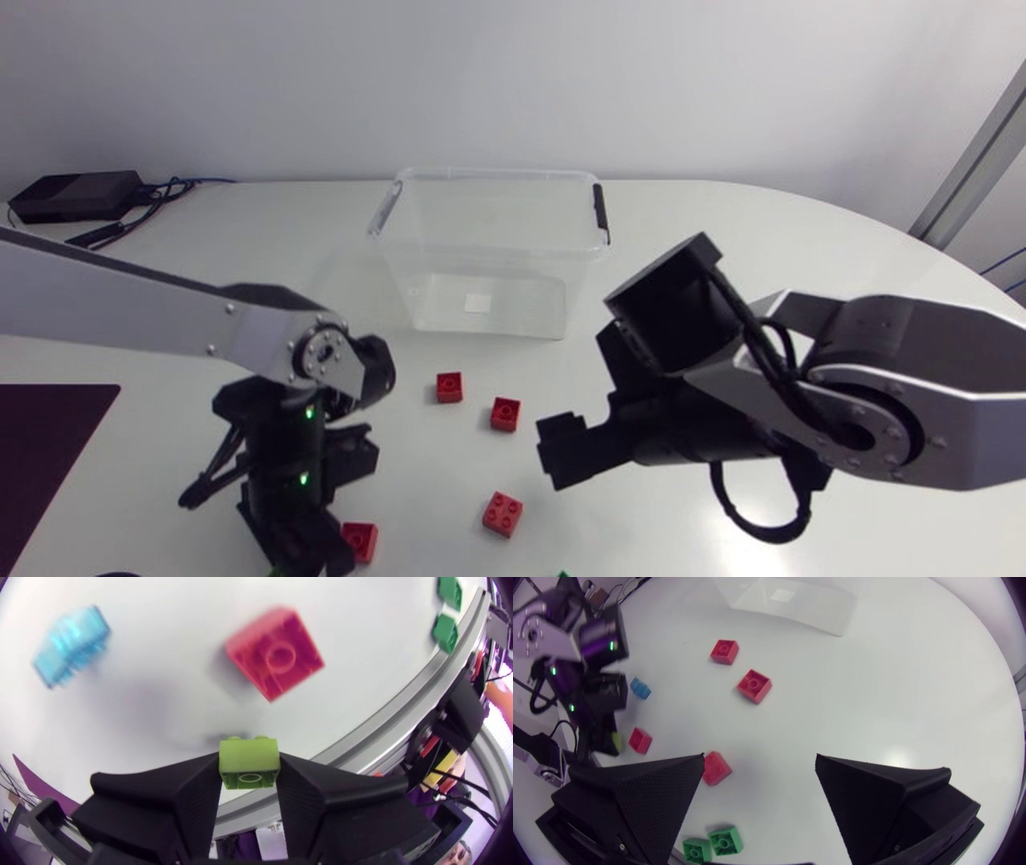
So how far away from us is pixel (125, 687) in this picture (inches)?
3.4 inches.

pixel (219, 853) or the lime-green plastic duplo brick at (250, 757) nearer to camera
The lime-green plastic duplo brick at (250, 757).

Pixel (269, 693) is how far from the camera (inches)?
3.2 inches.

Work out how far pixel (267, 634) is from the camera's viewpoint. Give it in inches.
2.7 inches.

